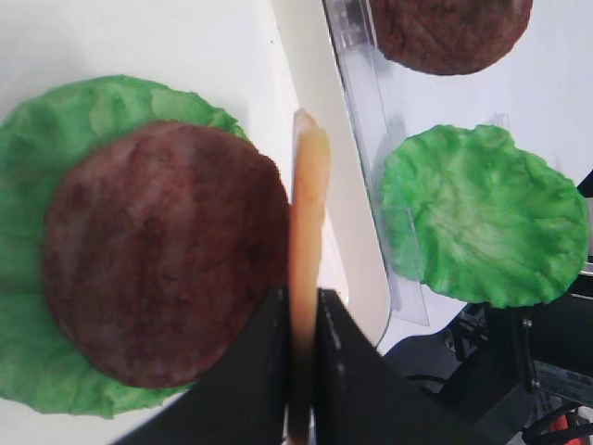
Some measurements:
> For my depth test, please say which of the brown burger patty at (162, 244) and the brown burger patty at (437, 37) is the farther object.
Comparing how far the brown burger patty at (162, 244) and the brown burger patty at (437, 37) are from the camera, the farther is the brown burger patty at (437, 37).
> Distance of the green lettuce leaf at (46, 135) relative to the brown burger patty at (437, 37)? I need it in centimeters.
The direct distance between the brown burger patty at (437, 37) and the green lettuce leaf at (46, 135) works out to 18.0 cm.
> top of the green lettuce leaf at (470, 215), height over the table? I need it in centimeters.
Measured up from the table, the highest point of the green lettuce leaf at (470, 215) is at 9.9 cm.
